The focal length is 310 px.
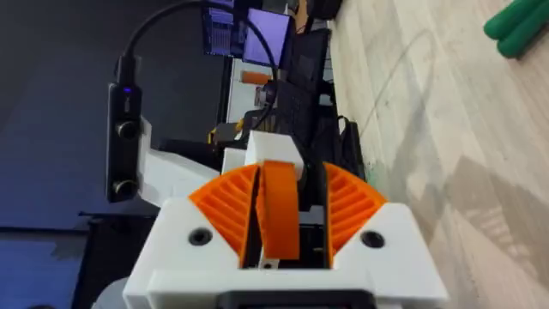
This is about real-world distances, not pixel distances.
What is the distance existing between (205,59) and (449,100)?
8.389ft

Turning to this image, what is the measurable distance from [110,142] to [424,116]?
31.3cm

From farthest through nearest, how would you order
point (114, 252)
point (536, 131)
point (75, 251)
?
point (75, 251) > point (114, 252) > point (536, 131)

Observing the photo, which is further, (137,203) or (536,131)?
(137,203)

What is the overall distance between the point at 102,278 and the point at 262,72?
1706 millimetres

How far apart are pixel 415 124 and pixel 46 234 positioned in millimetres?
2384

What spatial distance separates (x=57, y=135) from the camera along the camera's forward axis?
2.177 metres

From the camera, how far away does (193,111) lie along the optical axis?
8.033 feet

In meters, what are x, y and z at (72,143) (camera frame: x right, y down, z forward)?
(-1.431, -0.044, 2.180)

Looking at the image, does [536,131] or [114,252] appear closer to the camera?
[536,131]

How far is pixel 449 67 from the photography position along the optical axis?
0.291 meters

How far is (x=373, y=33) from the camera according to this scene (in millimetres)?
465

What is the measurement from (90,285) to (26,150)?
111.7cm

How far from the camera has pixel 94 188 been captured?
2.125 meters

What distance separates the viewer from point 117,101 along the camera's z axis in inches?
11.61

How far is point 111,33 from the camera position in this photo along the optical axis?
8.224 feet

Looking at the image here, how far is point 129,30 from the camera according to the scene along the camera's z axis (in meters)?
2.548

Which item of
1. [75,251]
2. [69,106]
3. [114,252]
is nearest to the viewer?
[114,252]

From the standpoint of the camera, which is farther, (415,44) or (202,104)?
(202,104)

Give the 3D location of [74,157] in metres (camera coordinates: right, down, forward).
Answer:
(-1.403, 0.051, 2.155)

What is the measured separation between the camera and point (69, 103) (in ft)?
7.416

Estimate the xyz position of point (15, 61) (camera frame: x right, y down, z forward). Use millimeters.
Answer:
(-1905, -645, 2275)

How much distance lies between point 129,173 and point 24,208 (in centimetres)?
225.6
